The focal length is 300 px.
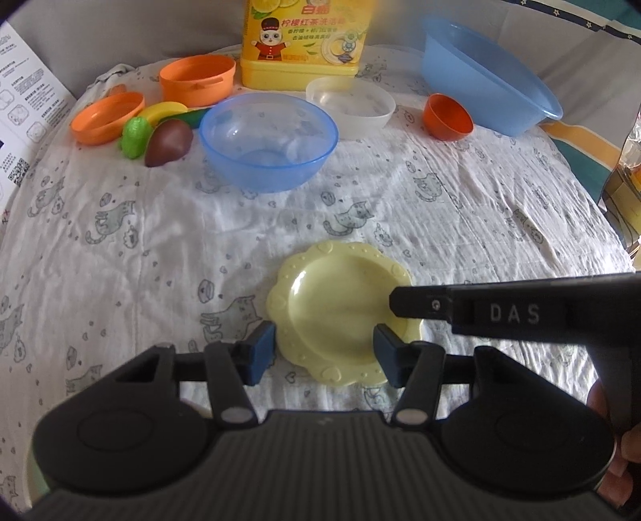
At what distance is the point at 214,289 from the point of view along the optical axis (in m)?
0.177

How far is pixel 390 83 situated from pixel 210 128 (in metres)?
0.316

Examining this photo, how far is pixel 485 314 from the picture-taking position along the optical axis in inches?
3.64

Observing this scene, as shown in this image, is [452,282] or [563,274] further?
[563,274]

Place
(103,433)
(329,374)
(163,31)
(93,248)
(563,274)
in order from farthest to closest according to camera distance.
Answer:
(163,31)
(563,274)
(93,248)
(329,374)
(103,433)

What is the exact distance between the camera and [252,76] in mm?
305

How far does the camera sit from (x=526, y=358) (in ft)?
0.604

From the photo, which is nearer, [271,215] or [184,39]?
[271,215]

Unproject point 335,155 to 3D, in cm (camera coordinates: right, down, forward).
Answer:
(1.1, -9.4, 26.5)

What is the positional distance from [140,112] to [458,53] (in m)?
0.383

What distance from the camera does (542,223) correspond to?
0.922 ft

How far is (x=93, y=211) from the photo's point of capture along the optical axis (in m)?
0.192

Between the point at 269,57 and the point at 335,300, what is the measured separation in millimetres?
288

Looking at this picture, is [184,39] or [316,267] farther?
[184,39]

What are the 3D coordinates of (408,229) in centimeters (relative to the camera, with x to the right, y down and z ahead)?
(6.8, -2.2, 23.3)

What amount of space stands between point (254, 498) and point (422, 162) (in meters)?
0.309

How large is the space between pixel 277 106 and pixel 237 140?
1.82 inches

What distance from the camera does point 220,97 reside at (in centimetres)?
28.5

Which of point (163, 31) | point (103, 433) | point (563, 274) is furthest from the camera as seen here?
point (163, 31)

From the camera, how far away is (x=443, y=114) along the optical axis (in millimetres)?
325

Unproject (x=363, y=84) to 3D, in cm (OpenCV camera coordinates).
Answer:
(4.5, -19.4, 29.3)

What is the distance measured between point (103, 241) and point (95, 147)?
134 millimetres

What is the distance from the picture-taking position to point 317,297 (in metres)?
0.171
